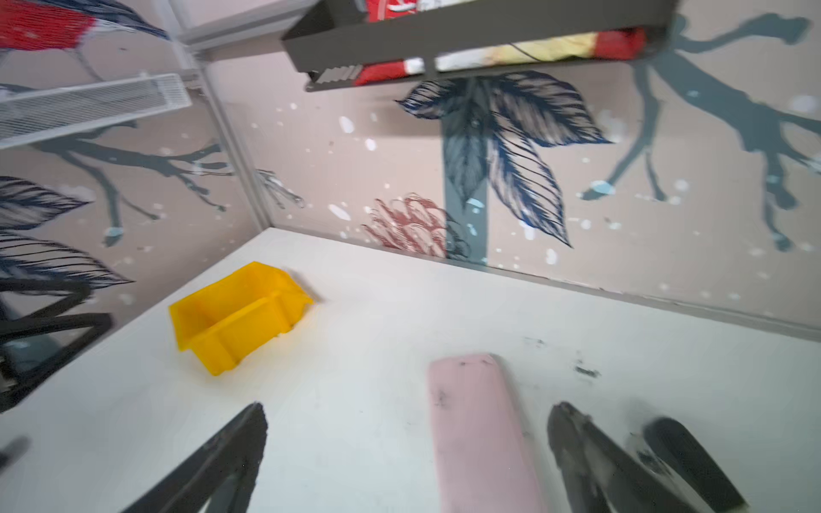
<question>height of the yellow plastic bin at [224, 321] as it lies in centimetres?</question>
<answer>7.8 centimetres</answer>
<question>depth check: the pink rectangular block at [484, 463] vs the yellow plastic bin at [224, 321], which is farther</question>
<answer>the yellow plastic bin</answer>
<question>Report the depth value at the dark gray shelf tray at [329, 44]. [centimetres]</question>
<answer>32.2 centimetres</answer>
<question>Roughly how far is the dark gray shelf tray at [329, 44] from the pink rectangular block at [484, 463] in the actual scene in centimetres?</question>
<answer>44.2 centimetres</answer>
